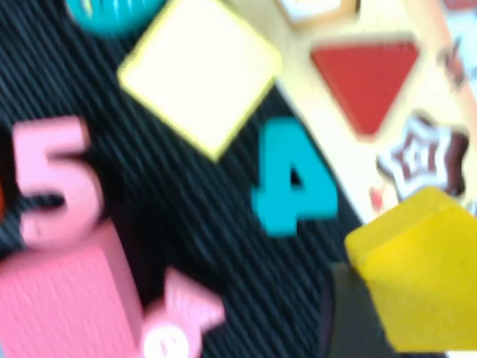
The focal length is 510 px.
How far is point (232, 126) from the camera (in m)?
0.157
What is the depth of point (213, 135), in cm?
15.6
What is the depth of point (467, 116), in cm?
18.2
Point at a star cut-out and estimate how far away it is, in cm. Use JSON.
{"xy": [421, 157], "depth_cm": 18.4}
